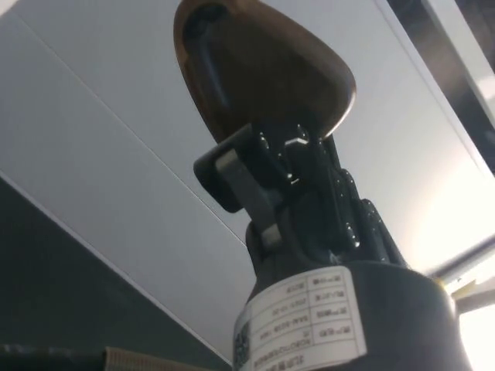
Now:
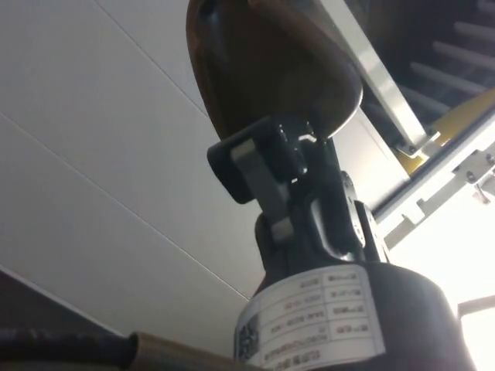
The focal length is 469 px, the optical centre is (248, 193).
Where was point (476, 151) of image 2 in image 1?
out of view
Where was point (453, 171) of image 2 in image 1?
out of view
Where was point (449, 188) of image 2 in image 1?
out of view
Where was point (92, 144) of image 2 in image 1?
[183, 140]
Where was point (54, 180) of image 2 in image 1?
[145, 170]
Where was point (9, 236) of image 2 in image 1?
[101, 216]
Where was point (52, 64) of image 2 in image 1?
[155, 62]
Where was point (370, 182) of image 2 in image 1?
[472, 214]
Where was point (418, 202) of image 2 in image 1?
out of view
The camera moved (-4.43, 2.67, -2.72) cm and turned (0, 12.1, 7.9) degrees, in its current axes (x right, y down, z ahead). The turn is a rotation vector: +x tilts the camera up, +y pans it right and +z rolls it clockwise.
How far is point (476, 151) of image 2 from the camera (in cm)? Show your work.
Match in image 1: out of view, so can't triangulate
Depth by eye ~ 170.6 cm
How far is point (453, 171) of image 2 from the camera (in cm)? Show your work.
Match in image 1: out of view, so can't triangulate
Depth by eye ~ 173.9 cm
